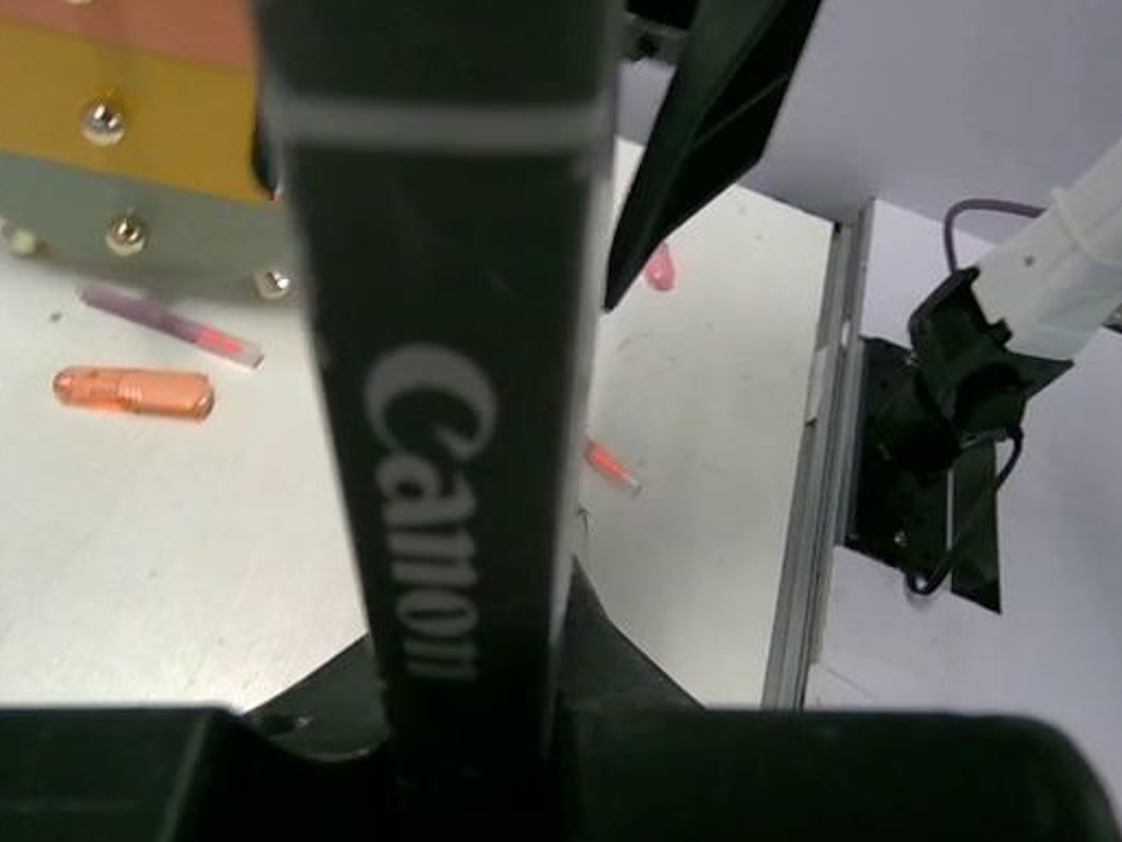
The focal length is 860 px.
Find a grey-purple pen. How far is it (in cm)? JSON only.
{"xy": [97, 297], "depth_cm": 53.4}
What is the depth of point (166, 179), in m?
0.467
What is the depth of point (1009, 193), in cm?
75.2
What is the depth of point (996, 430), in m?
0.544
